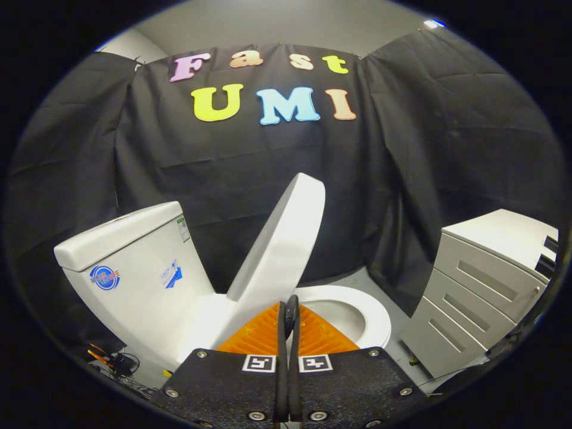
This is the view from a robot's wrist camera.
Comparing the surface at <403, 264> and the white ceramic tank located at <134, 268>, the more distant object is the surface at <403, 264>.
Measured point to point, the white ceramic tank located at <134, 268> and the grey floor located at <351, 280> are 1.25m apart.
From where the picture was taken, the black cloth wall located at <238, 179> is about 0.99m away.
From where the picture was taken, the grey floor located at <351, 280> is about 1.19m away.
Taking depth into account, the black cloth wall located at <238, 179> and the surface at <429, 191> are 1.04m apart.
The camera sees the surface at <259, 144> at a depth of 1.00m.
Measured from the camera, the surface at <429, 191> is 0.84m away.
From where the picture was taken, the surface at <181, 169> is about 0.92m away.
